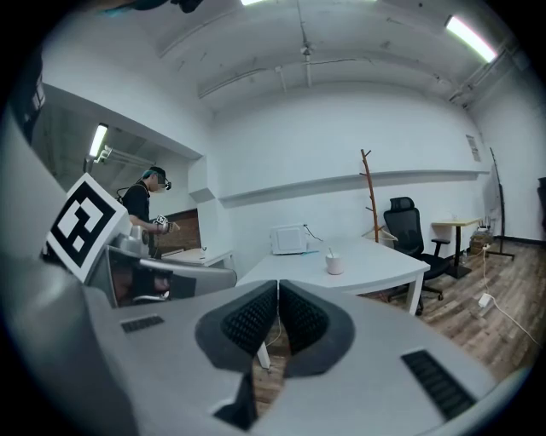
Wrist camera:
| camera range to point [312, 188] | 1.6 m |
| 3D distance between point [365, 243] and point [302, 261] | 0.7 m |
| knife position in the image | Knife not visible |
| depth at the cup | 0.6 m |
